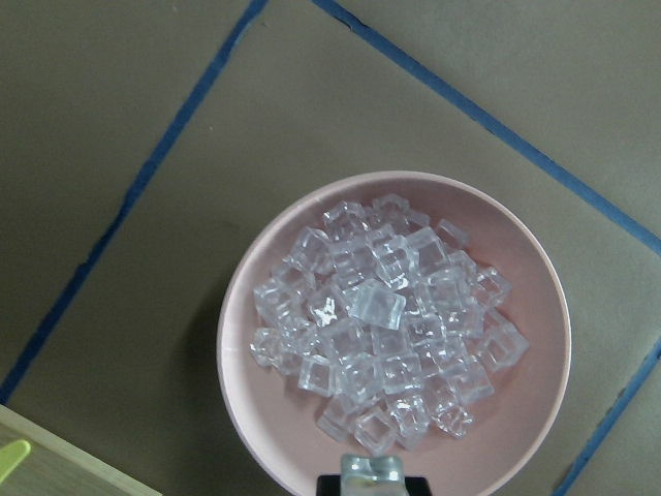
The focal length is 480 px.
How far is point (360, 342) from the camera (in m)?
0.305
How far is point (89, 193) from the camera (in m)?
0.347
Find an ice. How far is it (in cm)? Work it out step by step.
Pixel: (377, 305)
Edge pixels: (353, 297), (400, 314)
Apparent size = sqrt((400 - 353)**2 + (314 - 297)**2) = 50 px
Physical size ~ 3.0 cm
Distance from the camera = focal length * physical size / apparent size = 480 * 3.0 / 50 = 28.8 cm
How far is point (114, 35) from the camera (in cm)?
33.9
